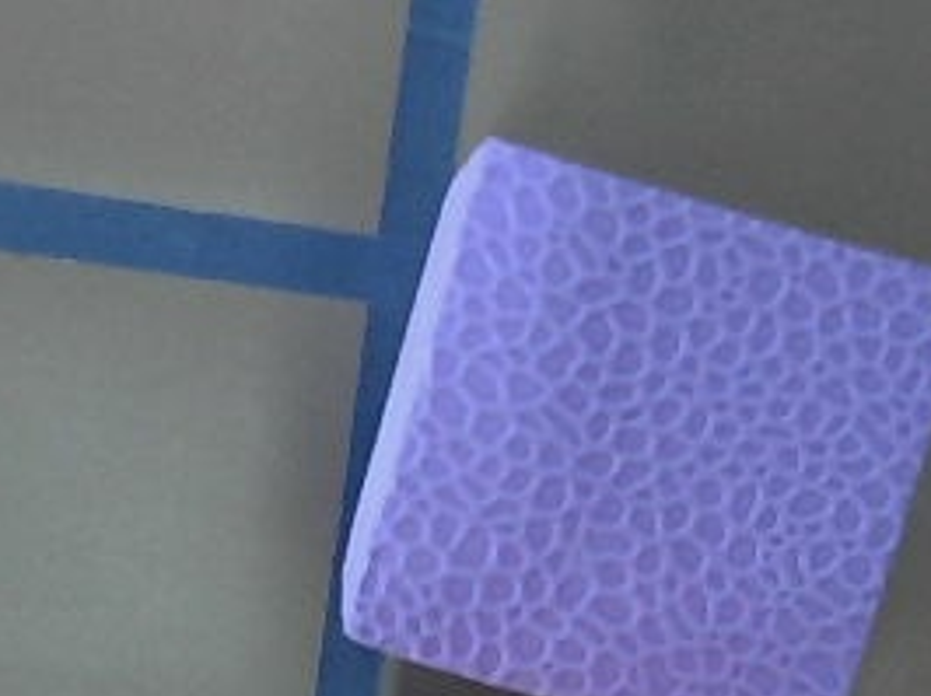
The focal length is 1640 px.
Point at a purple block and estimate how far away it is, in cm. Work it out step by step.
Position in the image: (659, 417)
Edge pixels: (395, 383), (899, 531)
Size in pixels = √((899 - 395)² + (531 - 383)²) = 525 px
True size ≈ 6.0 cm
Depth = focal length · true size / size in pixels = 1640 · 6.0 / 525 = 18.7 cm
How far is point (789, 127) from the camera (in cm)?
24.2
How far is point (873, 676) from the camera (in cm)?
25.5
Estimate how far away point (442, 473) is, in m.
0.184
